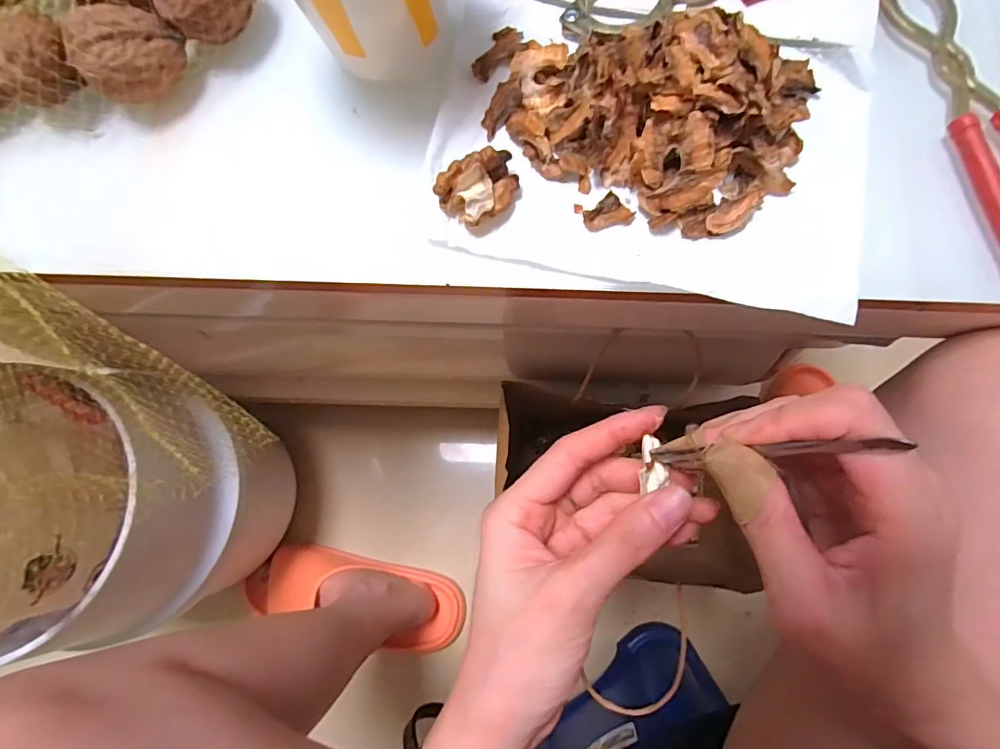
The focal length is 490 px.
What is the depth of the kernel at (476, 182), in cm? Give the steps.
Endpoints: (441, 211), (517, 175)
Physical size ≈ 3.5 cm
Apparent size = √((517 − 441)² + (211 − 175)²) = 84 px
Depth = focal length × physical size / apparent size = 490 × 3.5 / 84 = 20.4 cm
